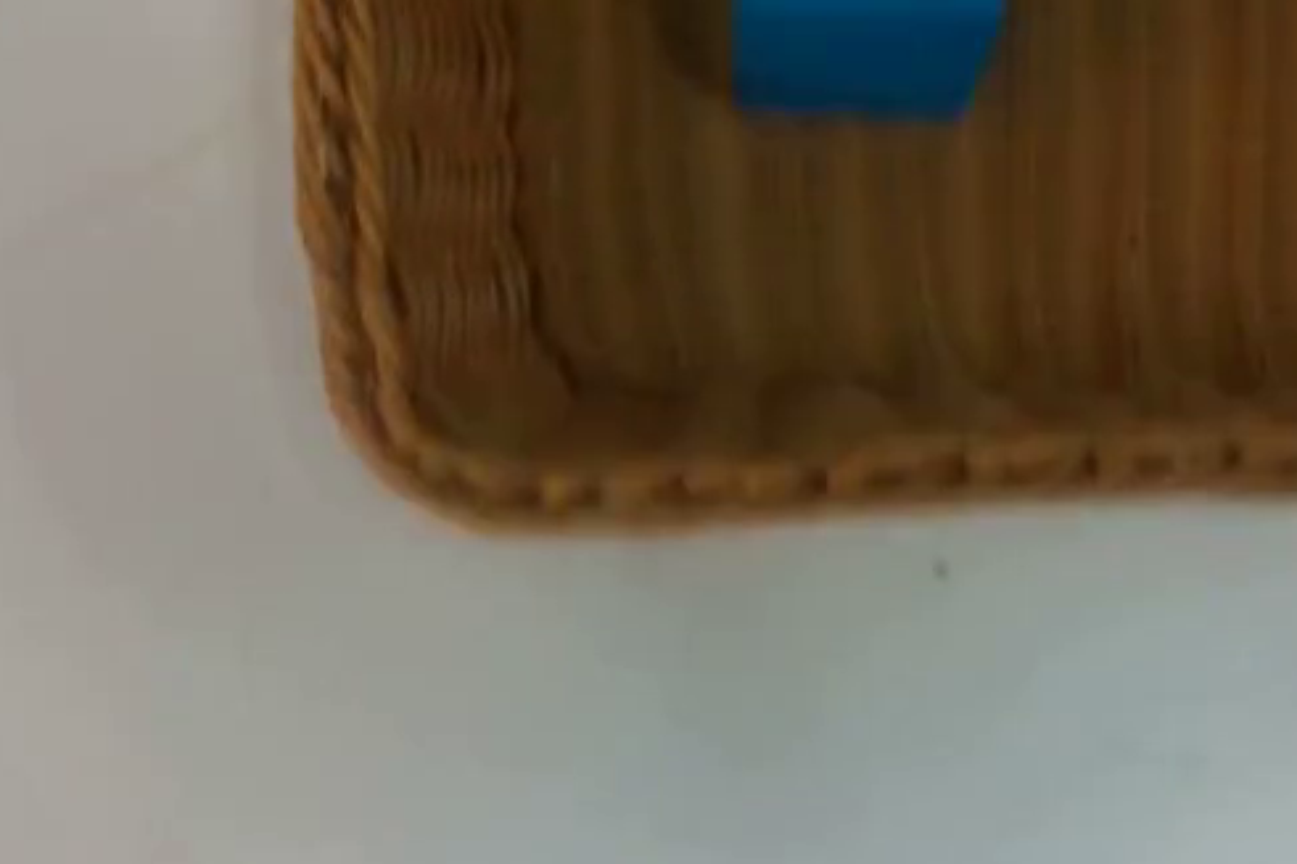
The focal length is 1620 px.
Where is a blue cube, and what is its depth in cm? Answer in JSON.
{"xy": [865, 51], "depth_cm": 31.2}
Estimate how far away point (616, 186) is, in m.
0.35
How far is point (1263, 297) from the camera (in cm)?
35.6
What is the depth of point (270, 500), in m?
0.36
